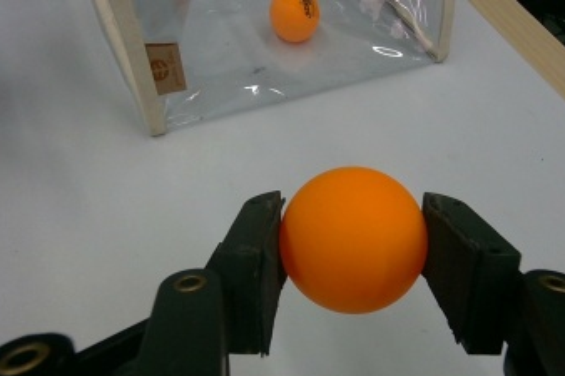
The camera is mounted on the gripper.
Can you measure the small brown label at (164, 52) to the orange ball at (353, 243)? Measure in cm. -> about 19.2 centimetres
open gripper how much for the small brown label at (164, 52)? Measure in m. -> about 0.017 metres
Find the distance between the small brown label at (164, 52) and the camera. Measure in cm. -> about 20.9 centimetres
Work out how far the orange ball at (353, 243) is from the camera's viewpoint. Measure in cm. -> about 7.3 centimetres
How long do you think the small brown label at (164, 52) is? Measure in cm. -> about 2.7 centimetres
